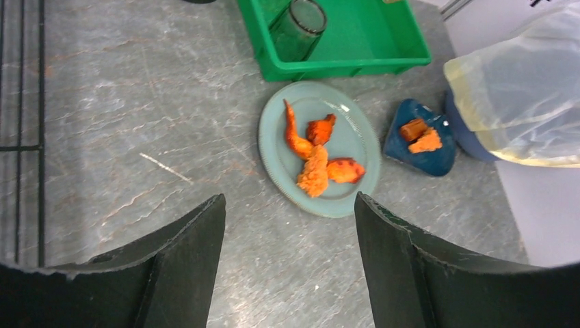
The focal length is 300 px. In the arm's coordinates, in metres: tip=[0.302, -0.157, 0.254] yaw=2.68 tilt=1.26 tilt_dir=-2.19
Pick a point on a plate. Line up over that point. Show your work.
Plate: pixel (314, 99)
Going straight down, the gripper lands at: (202, 243)
Error right in the image ≈ 0.150 m
Error up in the image ≈ 0.232 m
Image right, in the arm's axes = (cos(yaw), sin(yaw)) = (cos(2.68), sin(2.68)) = (-0.895, 0.445)
Image up, in the arm's axes = (-sin(yaw), cos(yaw)) = (-0.445, -0.895)
Move = error right * image right + error up * image up = 0.150 * (-0.895, 0.445) + 0.232 * (-0.445, -0.895) = (-0.237, -0.141) m
Target = tip + move = (0.302, -0.157) + (-0.237, -0.141) = (0.065, -0.298) m
Distance to move = sqrt((-0.237)^2 + (-0.141)^2) = 0.276 m
Lined up before the move (within 0.02 m)? 0.276 >= 0.02, so no
